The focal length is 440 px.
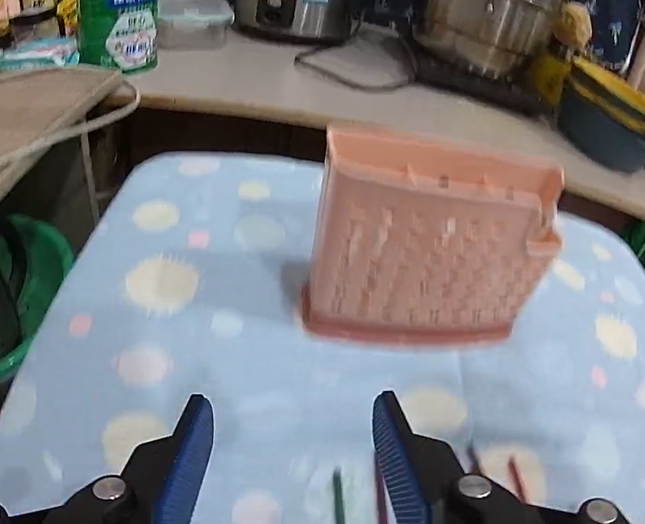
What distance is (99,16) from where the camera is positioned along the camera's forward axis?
19.21 inches

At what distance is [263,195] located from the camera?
1.522ft

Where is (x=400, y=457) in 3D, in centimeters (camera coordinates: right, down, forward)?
(1.8, 4.3, 9.0)

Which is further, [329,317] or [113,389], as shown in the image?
[329,317]

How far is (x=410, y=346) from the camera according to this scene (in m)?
0.34

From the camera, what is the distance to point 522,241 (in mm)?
281

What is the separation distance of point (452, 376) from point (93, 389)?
26.6 centimetres

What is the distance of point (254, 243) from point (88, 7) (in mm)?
435

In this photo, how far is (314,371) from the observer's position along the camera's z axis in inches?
12.29

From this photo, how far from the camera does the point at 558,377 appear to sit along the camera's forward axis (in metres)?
0.34

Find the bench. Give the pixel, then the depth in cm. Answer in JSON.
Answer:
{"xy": [159, 367], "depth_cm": 29.1}

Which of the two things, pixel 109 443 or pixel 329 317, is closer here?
pixel 109 443

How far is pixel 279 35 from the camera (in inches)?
29.84

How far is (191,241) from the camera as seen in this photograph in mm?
393

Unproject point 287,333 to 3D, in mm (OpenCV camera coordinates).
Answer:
(-27, 54, 335)

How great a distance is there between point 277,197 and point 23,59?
475 millimetres

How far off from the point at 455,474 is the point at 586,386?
0.34m

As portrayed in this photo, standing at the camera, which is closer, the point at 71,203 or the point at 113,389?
the point at 113,389
